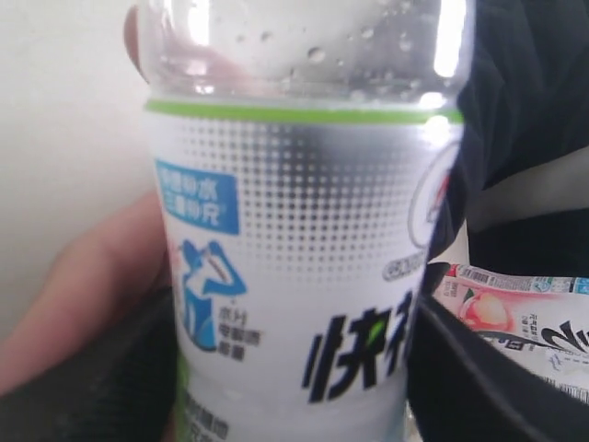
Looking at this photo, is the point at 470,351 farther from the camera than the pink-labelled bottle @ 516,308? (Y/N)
N.
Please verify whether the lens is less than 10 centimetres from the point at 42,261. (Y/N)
N.
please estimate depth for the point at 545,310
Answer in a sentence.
From where the picture was taken, the point at 545,310 is about 40.5 centimetres away.
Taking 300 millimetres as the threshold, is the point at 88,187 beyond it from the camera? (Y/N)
N.
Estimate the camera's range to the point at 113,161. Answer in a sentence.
Seen from the camera, the point at 113,161 lies at a depth of 20.8 centimetres.
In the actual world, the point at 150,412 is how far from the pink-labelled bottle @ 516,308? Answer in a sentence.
The vector from the point at 150,412 to the pink-labelled bottle @ 516,308 has a length of 40.6 centimetres.
